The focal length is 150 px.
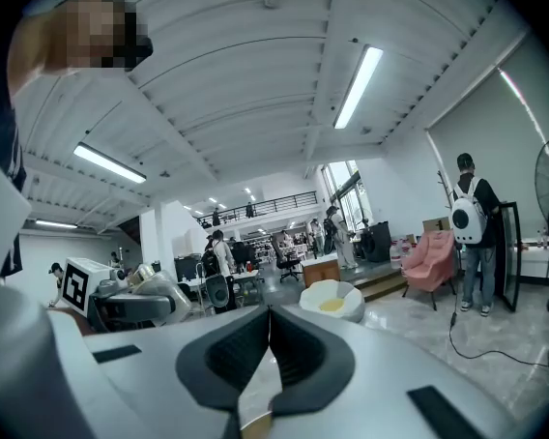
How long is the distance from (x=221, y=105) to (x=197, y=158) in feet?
3.356

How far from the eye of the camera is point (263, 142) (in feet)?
8.041

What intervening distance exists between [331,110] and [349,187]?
4242 mm

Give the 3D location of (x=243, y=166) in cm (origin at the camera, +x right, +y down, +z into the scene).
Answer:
(-65.9, -112.7, 299.8)

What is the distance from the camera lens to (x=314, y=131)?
6.932 feet

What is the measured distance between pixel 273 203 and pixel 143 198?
4.488 m

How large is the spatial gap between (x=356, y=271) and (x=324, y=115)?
3082mm

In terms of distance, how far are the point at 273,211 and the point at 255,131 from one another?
399.3 centimetres

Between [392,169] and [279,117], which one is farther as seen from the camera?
[392,169]

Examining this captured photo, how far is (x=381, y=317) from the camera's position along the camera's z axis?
1.421m

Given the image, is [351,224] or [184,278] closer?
[184,278]

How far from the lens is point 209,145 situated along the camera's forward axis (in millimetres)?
2161

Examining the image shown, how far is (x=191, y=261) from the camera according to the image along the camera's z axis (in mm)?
2984

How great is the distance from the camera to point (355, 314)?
1511 millimetres

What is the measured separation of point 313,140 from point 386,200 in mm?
2611

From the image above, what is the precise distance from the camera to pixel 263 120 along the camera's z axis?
194.8 cm

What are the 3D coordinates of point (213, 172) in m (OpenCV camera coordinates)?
(-1.233, -0.965, 2.777)

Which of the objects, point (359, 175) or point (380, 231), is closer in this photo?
point (380, 231)

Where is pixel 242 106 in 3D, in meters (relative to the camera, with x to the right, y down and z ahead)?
(-0.401, -1.462, 1.628)

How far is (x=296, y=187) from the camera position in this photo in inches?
242.88

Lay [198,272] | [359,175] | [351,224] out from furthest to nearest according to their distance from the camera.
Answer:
[351,224], [359,175], [198,272]

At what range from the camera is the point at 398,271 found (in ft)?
7.476

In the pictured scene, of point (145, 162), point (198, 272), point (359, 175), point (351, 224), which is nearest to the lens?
point (145, 162)
